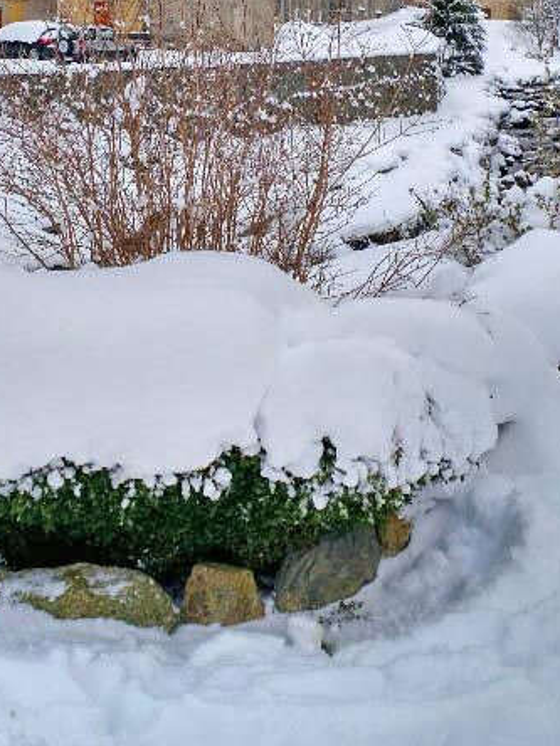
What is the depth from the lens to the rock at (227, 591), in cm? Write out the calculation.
Edges: (180, 606), (264, 606)
Actual size parallel to the image plane ≈ 39.8 cm
Apparent size = 264 - 180 = 84 px
Focal length ≈ 1000 px
Distance = focal length × actual size / apparent size = 1000 × 39.8 / 84 = 473.8 cm
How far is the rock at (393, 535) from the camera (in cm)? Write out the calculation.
Edges: (395, 513), (395, 556)
Actual size parallel to the image plane ≈ 22.9 cm
Apparent size = 556 - 513 = 43 px
Distance = focal length × actual size / apparent size = 1000 × 22.9 / 43 = 532.6 cm
